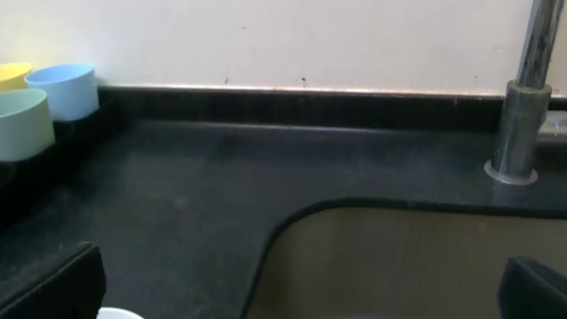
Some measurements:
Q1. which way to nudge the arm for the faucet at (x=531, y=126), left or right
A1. right

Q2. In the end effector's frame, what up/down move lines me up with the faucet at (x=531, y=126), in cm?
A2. 10 cm down

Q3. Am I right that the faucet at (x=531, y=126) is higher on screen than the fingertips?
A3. yes

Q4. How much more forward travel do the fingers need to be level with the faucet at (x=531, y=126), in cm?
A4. 27 cm

